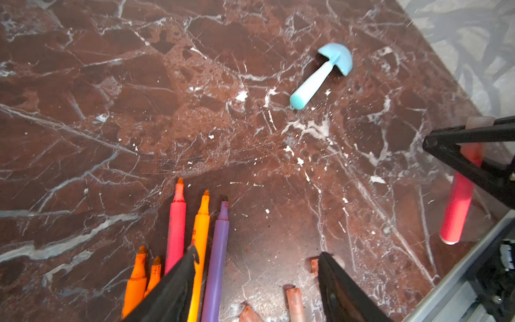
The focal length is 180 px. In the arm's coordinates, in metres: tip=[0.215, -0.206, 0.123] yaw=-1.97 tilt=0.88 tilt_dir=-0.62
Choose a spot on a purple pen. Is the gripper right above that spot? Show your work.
Purple pen: pixel (217, 259)
Going straight down, the gripper lands at: (226, 252)
Error right in the image ≈ -0.010 m
Error up in the image ≈ -0.007 m
Image right, in the arm's axes = (cos(yaw), sin(yaw)) = (cos(-1.97), sin(-1.97)) = (-0.389, -0.921)
Image up, in the arm's axes = (-sin(yaw), cos(yaw)) = (0.921, -0.389)
Move = error right * image right + error up * image up = -0.010 * (-0.389, -0.921) + (-0.007) * (0.921, -0.389) = (-0.003, 0.012) m
New position = tip + move = (0.215, -0.206) + (-0.003, 0.012) = (0.212, -0.194) m
Length of the move = sqrt((-0.003)^2 + 0.012^2) = 0.012 m
Lined up (within 0.02 m)? 0.012 < 0.02, so yes
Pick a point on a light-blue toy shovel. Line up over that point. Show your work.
Light-blue toy shovel: pixel (338, 55)
Going straight down, the gripper lands at: (226, 252)
Error right in the image ≈ 0.181 m
Error up in the image ≈ 0.299 m
Image right, in the arm's axes = (cos(yaw), sin(yaw)) = (cos(-1.97), sin(-1.97)) = (-0.389, -0.921)
Image up, in the arm's axes = (-sin(yaw), cos(yaw)) = (0.921, -0.389)
Move = error right * image right + error up * image up = 0.181 * (-0.389, -0.921) + 0.299 * (0.921, -0.389) = (0.205, -0.283) m
New position = tip + move = (0.215, -0.206) + (0.205, -0.283) = (0.420, -0.489) m
Length of the move = sqrt(0.205^2 + (-0.283)^2) = 0.349 m
Lined up before the move (within 0.02 m)? 0.349 >= 0.02, so no
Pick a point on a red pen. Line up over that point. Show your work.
Red pen: pixel (177, 207)
Going straight down, the gripper lands at: (226, 252)
Error right in the image ≈ -0.054 m
Error up in the image ≈ 0.041 m
Image right, in the arm's axes = (cos(yaw), sin(yaw)) = (cos(-1.97), sin(-1.97)) = (-0.389, -0.921)
Image up, in the arm's axes = (-sin(yaw), cos(yaw)) = (0.921, -0.389)
Move = error right * image right + error up * image up = -0.054 * (-0.389, -0.921) + 0.041 * (0.921, -0.389) = (0.059, 0.034) m
New position = tip + move = (0.215, -0.206) + (0.059, 0.034) = (0.274, -0.172) m
Length of the move = sqrt(0.059^2 + 0.034^2) = 0.068 m
Lined up before the move (within 0.02 m)? 0.068 >= 0.02, so no
